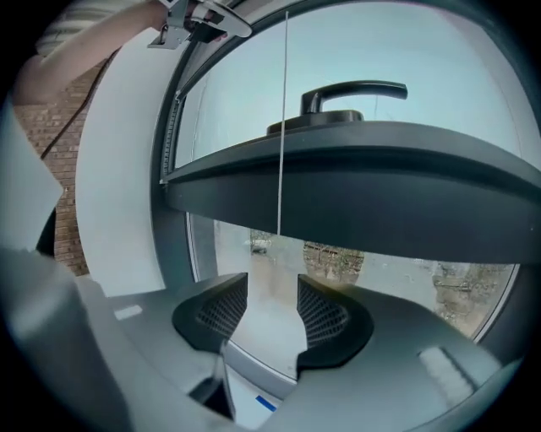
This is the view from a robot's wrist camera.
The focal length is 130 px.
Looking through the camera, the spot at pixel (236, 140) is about 258 mm away.
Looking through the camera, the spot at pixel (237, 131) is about 252 mm away.
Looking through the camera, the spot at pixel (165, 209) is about 332 mm away.
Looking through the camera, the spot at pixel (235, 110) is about 248 mm away.
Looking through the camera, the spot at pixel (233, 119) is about 254 mm away.
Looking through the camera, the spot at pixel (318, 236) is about 95 mm away.
